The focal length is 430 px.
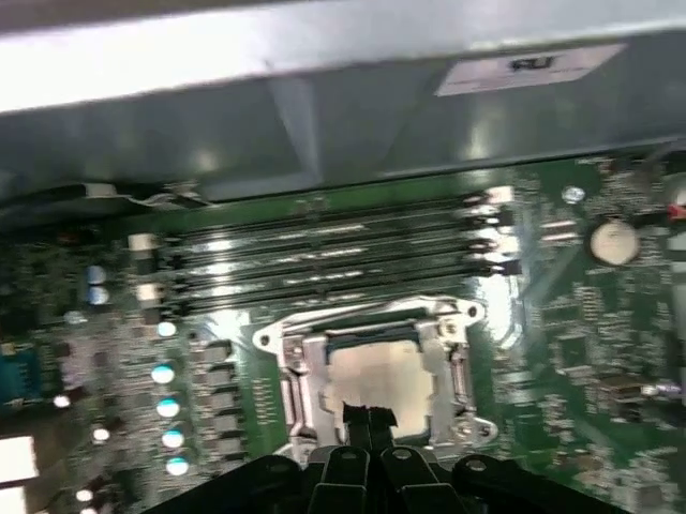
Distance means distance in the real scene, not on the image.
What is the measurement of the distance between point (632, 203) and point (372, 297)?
128 millimetres

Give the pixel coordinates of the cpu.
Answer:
[377, 371]

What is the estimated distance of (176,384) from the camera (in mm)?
192

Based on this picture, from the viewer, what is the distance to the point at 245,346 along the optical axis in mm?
192

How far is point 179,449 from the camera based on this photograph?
19.3 centimetres

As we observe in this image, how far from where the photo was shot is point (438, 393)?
0.621 feet

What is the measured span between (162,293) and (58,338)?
60 millimetres

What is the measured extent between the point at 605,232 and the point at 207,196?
177mm

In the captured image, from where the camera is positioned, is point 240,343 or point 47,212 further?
point 240,343

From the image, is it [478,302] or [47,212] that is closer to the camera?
[47,212]

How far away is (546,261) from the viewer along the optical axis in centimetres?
19.5

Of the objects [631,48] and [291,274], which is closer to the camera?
[631,48]

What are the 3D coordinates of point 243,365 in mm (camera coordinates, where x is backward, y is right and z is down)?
(-193, -44, 47)

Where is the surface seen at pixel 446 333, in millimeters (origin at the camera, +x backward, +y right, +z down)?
(-189, 47, 31)

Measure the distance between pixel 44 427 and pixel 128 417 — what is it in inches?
1.26

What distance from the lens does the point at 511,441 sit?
19.8 centimetres

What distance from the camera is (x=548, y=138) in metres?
0.15

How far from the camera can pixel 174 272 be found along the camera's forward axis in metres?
0.18
